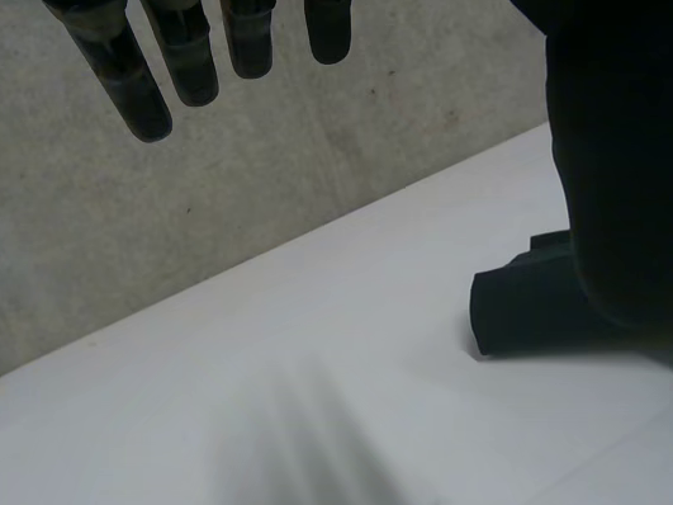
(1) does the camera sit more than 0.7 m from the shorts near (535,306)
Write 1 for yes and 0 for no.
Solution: 0
